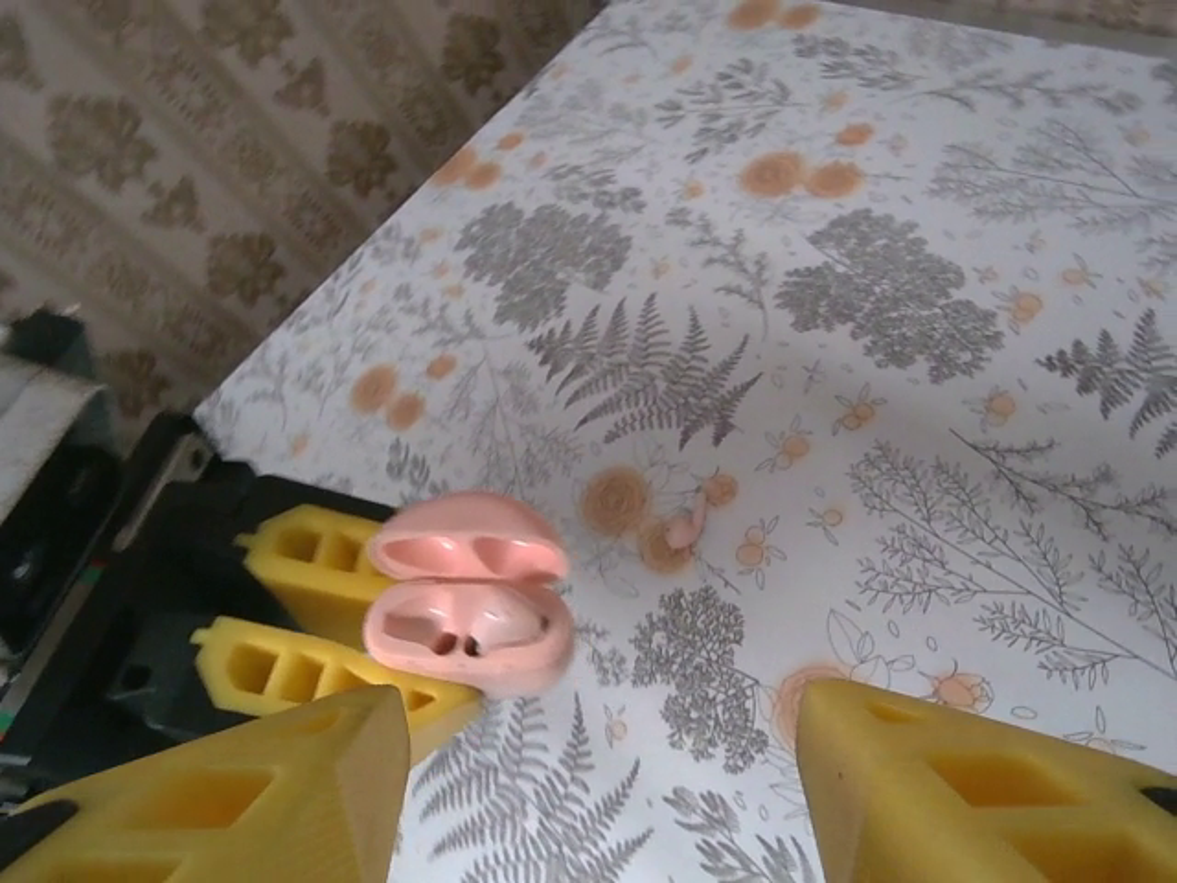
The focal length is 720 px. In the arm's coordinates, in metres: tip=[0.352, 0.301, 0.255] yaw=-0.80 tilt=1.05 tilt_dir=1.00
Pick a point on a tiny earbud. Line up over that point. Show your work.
Tiny earbud: at (679, 534)
Spot straight below the gripper: (822, 833)
Error right in the picture ≈ -0.046 m
Error up in the picture ≈ 0.135 m
Picture right, in the arm's axes = (cos(yaw), sin(yaw)) = (cos(-0.80), sin(-0.80)) = (0.697, -0.717)
Picture up, in the arm's axes = (-sin(yaw), cos(yaw)) = (0.717, 0.697)
Move = error right × picture right + error up × picture up = -0.046 × (0.697, -0.717) + 0.135 × (0.717, 0.697) = (0.065, 0.127) m
Target = tip + move = (0.352, 0.301) + (0.065, 0.127) = (0.417, 0.428) m
Distance to move = √(0.065² + 0.127²) = 0.143 m
Lined up before the move (within 0.02 m)? 0.143 ≥ 0.02, so no
